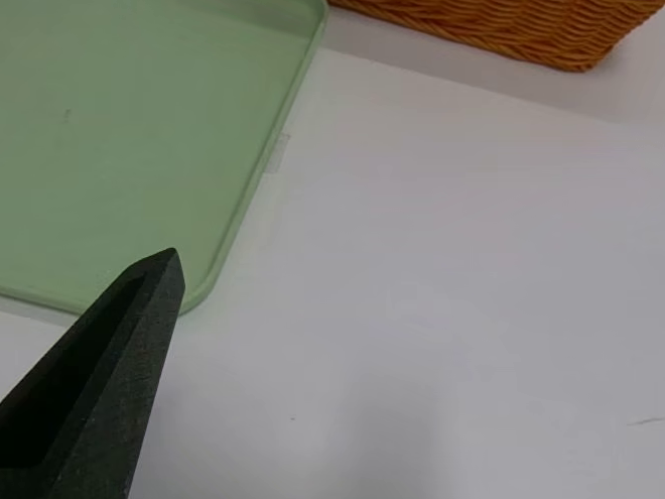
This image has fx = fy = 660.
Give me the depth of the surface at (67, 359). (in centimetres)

~9.1 centimetres

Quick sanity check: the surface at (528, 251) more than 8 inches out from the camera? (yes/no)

yes

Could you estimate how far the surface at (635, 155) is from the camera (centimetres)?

~37.9 centimetres

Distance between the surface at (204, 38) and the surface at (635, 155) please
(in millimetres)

~262 millimetres

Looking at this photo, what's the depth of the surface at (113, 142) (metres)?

~0.337 metres

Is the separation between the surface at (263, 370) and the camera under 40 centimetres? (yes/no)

yes

